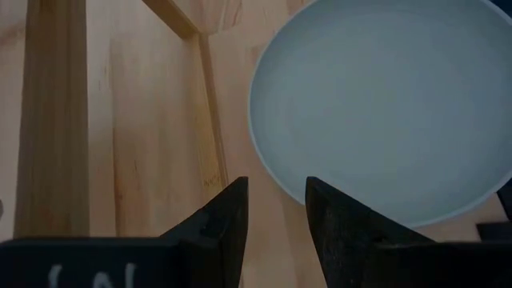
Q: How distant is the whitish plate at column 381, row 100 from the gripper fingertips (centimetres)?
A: about 15.4 centimetres
